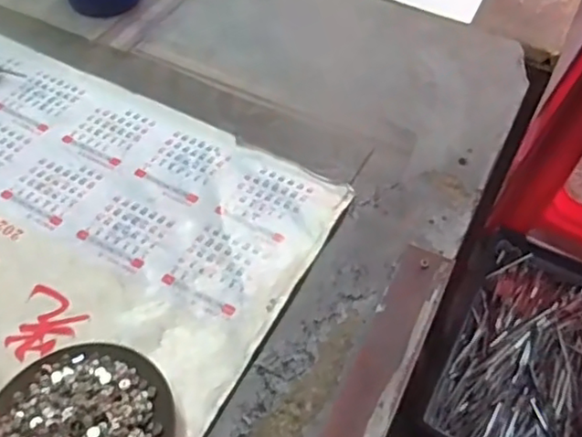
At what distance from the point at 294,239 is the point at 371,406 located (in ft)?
0.450

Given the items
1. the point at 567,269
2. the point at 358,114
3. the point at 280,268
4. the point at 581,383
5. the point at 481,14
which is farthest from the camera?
the point at 567,269

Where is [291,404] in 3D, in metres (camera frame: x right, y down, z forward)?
(0.001, 0.119, 0.404)

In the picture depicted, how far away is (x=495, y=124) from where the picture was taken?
1.808 feet

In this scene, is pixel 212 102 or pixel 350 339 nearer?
pixel 350 339

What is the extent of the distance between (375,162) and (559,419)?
725 mm

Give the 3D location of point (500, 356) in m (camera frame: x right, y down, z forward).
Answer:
(0.368, 0.238, 1.081)

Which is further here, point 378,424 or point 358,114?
point 358,114

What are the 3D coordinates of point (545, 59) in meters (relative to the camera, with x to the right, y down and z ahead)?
(0.268, -0.167, 0.624)

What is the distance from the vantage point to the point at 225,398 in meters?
0.405

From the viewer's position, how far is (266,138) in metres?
0.544

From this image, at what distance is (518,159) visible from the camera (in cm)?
112.4

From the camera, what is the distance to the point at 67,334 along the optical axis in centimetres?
43.4

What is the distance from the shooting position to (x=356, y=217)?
1.607 feet

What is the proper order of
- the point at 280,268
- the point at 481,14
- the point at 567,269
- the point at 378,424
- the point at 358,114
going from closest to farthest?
1. the point at 378,424
2. the point at 280,268
3. the point at 358,114
4. the point at 481,14
5. the point at 567,269

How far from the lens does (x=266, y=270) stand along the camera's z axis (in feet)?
1.507

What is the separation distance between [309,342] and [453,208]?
163mm

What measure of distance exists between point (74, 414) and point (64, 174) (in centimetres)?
21.9

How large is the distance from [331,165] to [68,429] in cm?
28.2

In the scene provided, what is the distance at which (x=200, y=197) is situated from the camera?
50.4 centimetres

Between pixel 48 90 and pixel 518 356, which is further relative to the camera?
pixel 518 356

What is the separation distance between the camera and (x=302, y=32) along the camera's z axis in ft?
2.038

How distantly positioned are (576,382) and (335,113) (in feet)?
2.525
